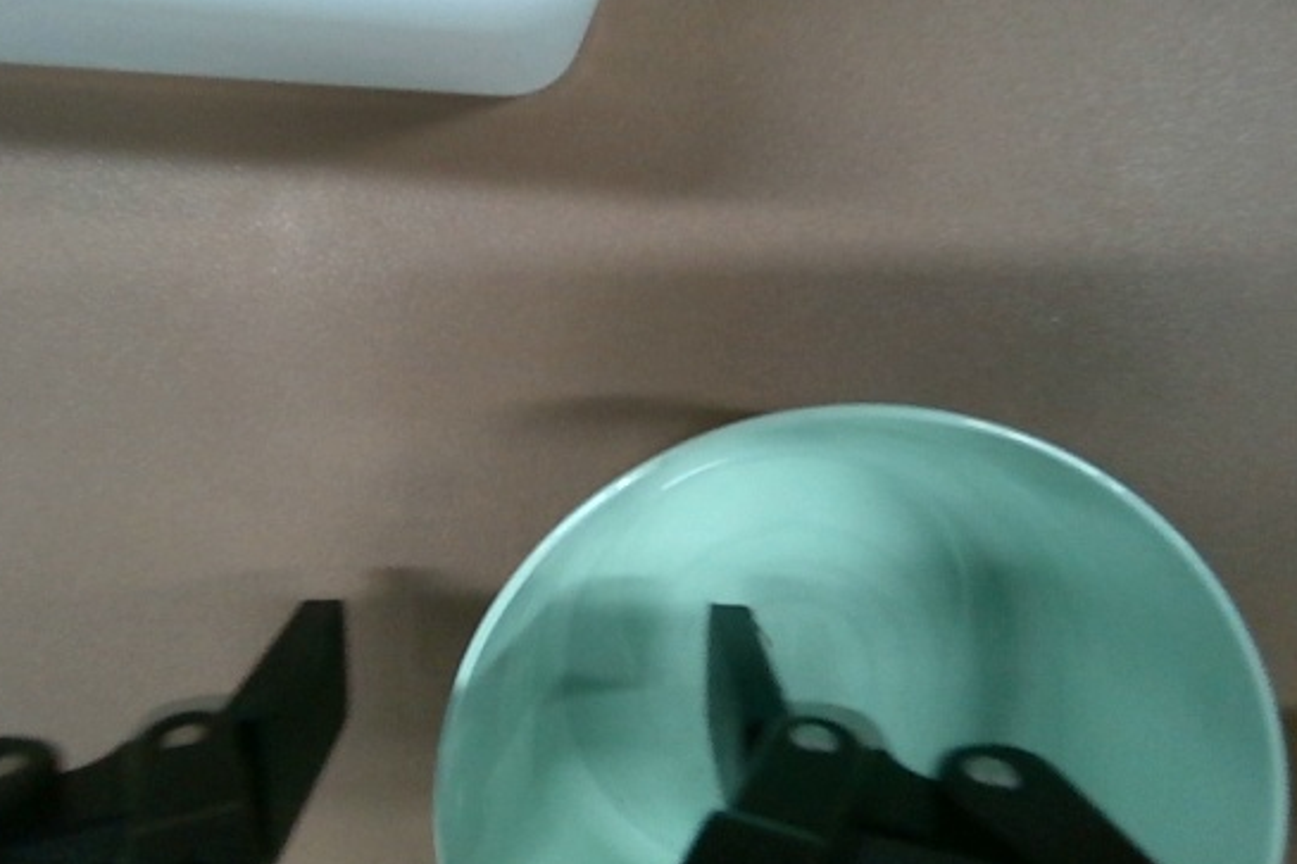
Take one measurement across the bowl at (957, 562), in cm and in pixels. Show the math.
Real size ≈ 11.4 cm
Edge pixels: (470, 649), (1252, 649)
Size in the image = 1252 - 470 = 782 px
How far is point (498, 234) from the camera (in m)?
0.165
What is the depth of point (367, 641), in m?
0.173
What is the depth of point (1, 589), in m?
0.172
